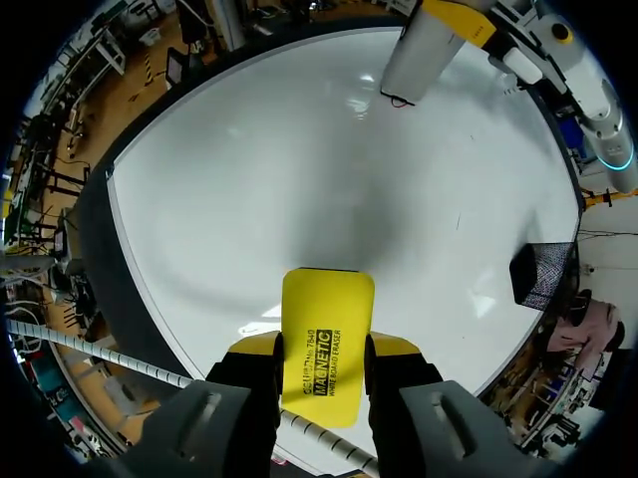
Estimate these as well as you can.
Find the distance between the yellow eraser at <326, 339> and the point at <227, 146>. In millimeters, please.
Around 194 mm.
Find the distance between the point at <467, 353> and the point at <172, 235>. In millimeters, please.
Around 369 mm.
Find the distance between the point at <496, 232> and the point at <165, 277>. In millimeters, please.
Around 390 mm.
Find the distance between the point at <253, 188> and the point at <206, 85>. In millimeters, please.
Around 174 mm.
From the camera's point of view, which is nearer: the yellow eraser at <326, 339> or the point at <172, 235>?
The yellow eraser at <326, 339>.
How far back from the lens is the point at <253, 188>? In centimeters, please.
Around 18.2 cm.
